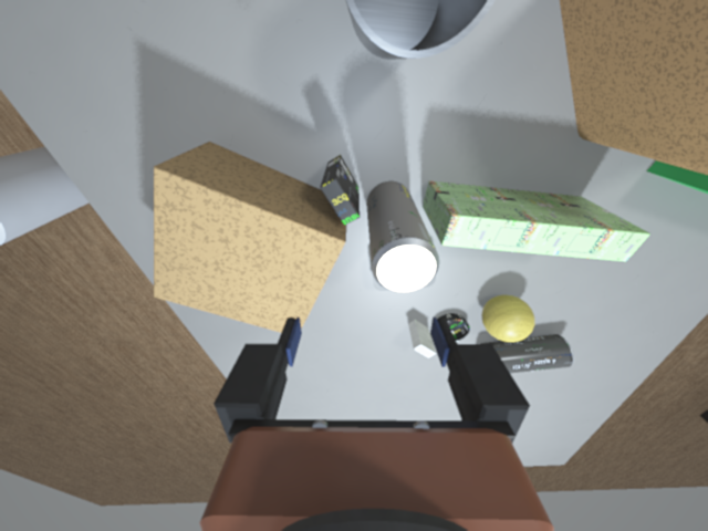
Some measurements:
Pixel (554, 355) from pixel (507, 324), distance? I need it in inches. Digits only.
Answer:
6
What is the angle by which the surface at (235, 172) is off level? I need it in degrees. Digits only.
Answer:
90
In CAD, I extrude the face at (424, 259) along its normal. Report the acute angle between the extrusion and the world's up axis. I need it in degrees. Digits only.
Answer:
0
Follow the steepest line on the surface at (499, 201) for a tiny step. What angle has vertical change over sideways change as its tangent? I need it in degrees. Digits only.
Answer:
90
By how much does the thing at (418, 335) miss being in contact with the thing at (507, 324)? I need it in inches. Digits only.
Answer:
3
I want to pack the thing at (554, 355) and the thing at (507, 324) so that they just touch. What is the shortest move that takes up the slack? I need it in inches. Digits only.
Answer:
2
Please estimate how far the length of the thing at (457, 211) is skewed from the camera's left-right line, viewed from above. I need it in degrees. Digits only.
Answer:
6
